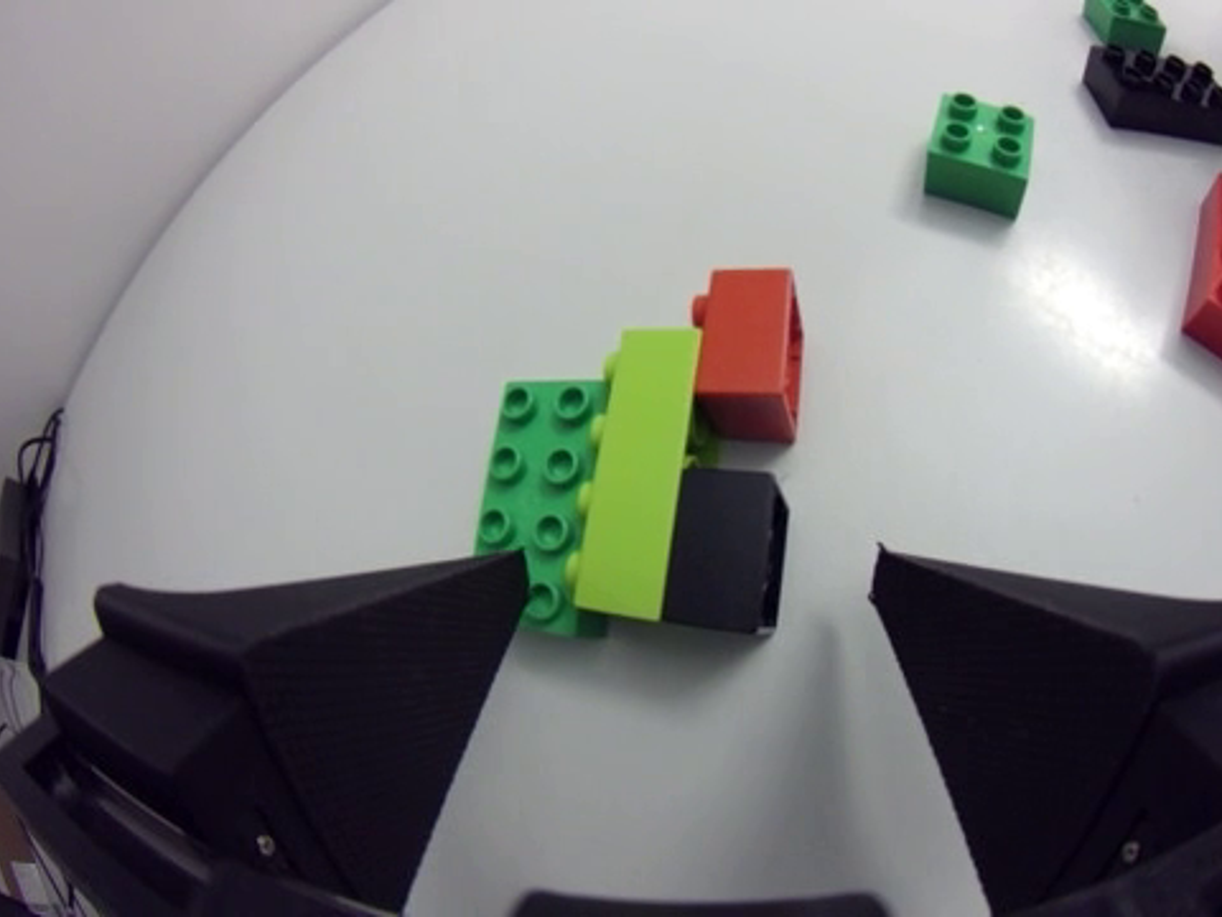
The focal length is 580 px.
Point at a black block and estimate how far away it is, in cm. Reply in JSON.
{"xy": [726, 561], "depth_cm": 10.8}
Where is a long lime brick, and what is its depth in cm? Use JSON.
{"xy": [630, 500], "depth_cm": 11.8}
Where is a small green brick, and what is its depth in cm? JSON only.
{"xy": [981, 149], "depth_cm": 14.2}
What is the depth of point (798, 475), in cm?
14.2
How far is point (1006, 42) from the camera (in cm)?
18.2
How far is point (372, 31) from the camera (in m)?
0.35
